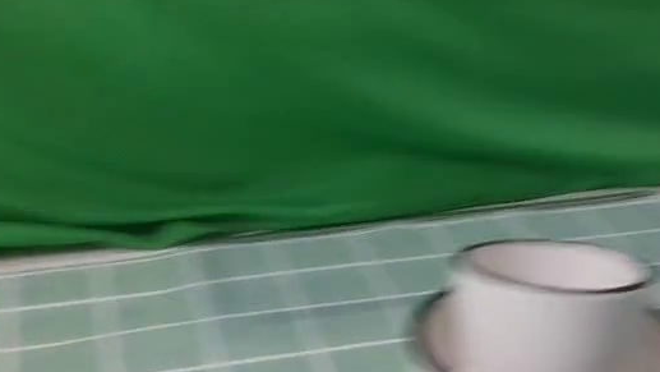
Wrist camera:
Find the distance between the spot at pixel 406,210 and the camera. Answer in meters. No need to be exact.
0.68
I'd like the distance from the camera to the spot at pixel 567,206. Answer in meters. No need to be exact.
0.69
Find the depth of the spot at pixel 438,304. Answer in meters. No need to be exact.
0.48
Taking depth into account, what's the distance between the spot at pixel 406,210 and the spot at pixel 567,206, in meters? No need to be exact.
0.10
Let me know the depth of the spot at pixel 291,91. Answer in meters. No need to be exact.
0.65
